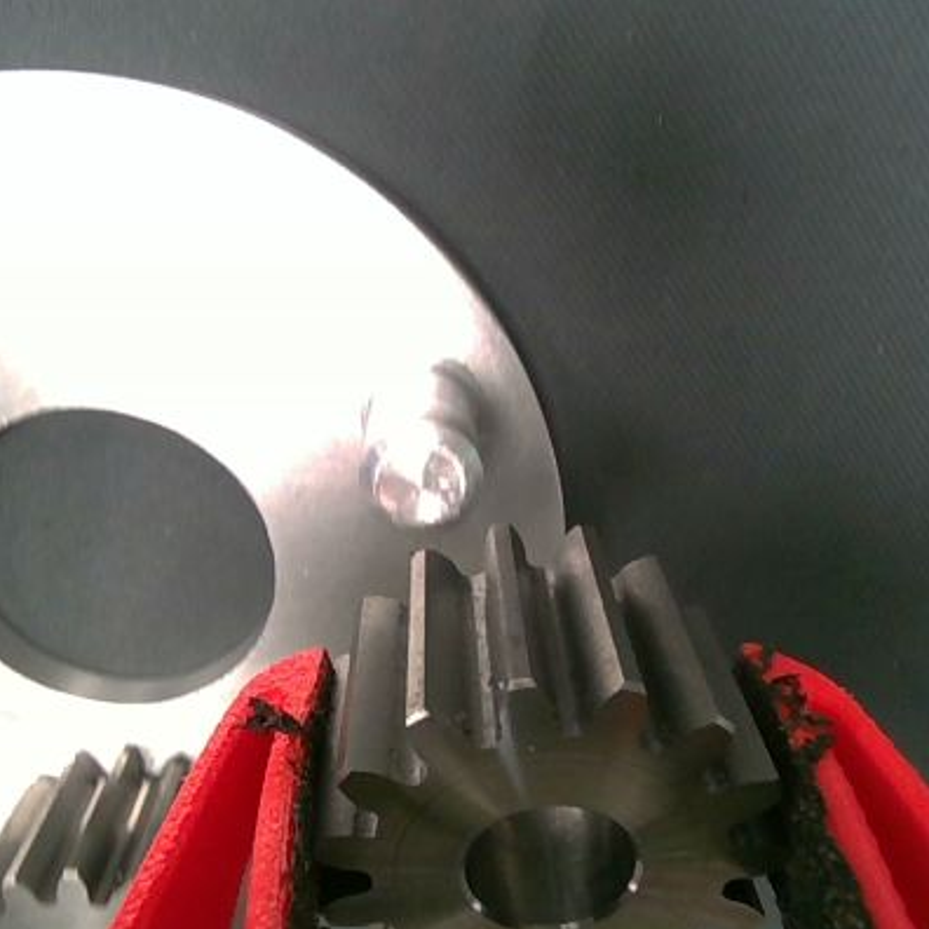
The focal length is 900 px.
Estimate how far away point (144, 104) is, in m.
0.114
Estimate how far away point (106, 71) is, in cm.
11.9
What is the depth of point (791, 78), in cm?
12.2
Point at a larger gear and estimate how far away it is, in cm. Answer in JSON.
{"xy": [554, 770], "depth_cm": 7.4}
